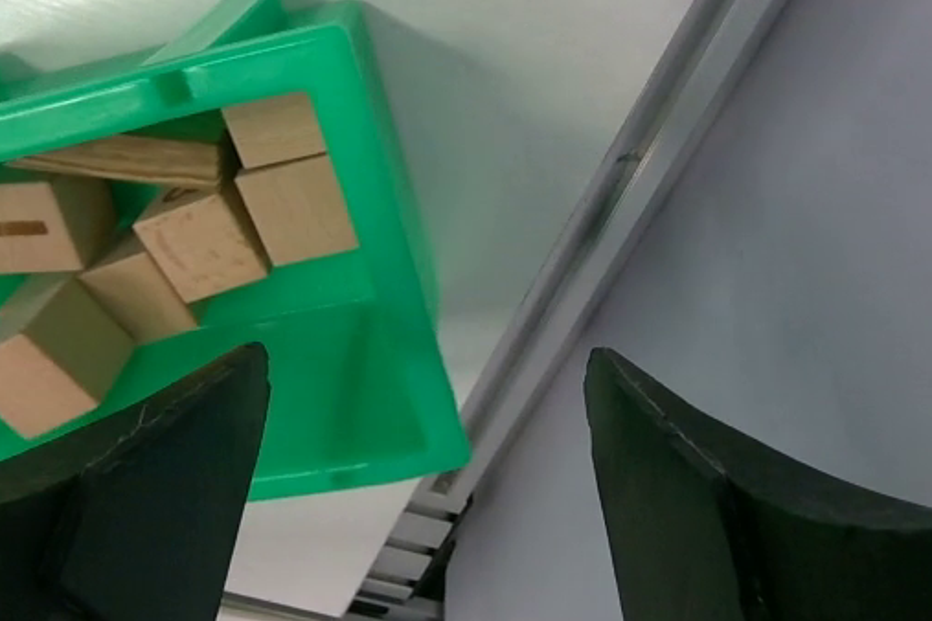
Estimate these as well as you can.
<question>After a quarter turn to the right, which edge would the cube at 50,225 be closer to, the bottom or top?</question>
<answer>top</answer>
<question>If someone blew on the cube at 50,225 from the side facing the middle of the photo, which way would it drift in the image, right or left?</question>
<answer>left</answer>
